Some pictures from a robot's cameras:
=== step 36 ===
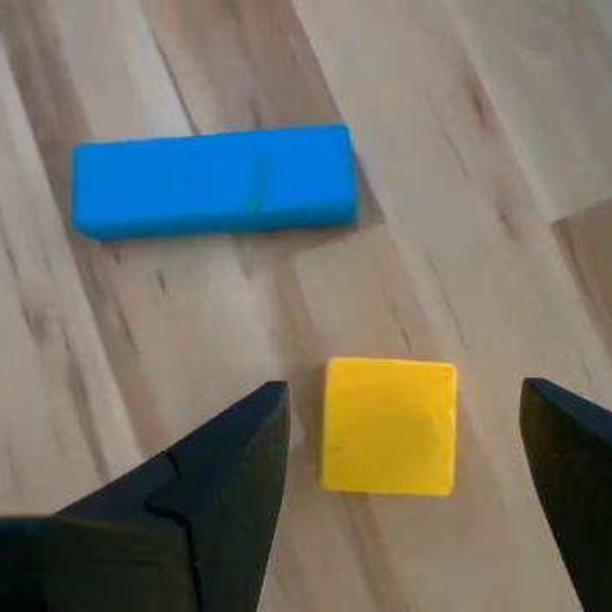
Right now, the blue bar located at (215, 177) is 8.5 centimetres from the gripper tips.
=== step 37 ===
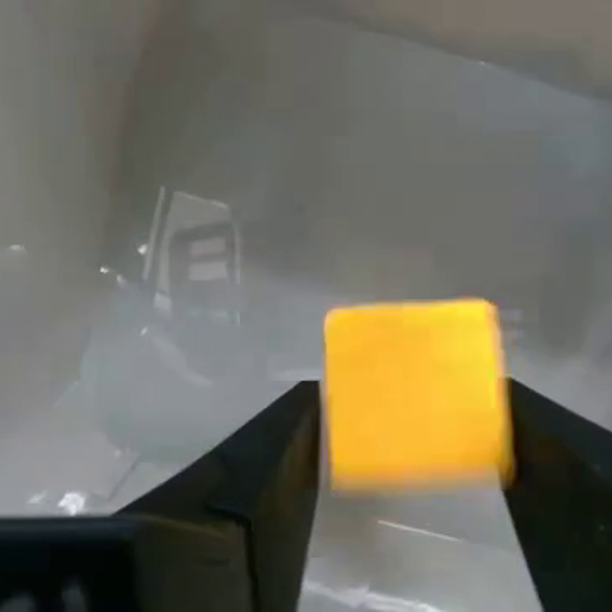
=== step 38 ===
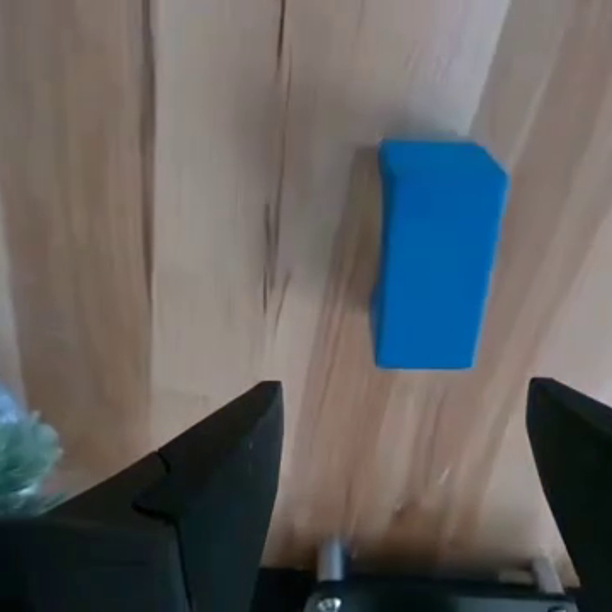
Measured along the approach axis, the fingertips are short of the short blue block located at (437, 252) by 4.7 centimetres.
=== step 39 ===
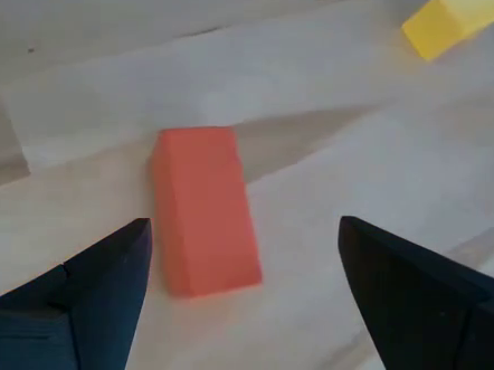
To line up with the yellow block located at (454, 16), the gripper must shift right.
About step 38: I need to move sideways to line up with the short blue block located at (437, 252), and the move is 1.0 centimetres to the right.
